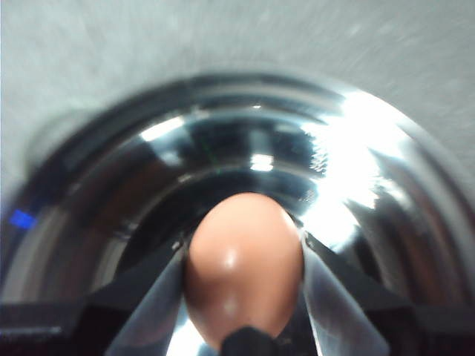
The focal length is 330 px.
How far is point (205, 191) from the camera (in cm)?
24.3
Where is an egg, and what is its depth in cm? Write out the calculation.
Pixel: (245, 266)
Edge pixels: (184, 279), (302, 258)
Size in the image = √((302 - 184)² + (279 - 258)²) = 120 px
True size ≈ 4.0 cm
Distance from the camera = focal length × true size / size in the image = 330 × 4.0 / 120 = 11.0 cm
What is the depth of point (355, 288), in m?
0.089
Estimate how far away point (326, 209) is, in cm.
22.2
